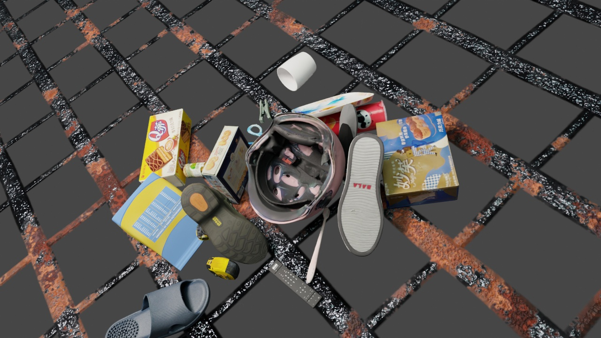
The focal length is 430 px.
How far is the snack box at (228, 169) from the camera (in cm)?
107.0
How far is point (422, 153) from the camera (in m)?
0.955
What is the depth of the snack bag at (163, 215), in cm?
107.0
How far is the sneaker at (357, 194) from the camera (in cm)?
95.3
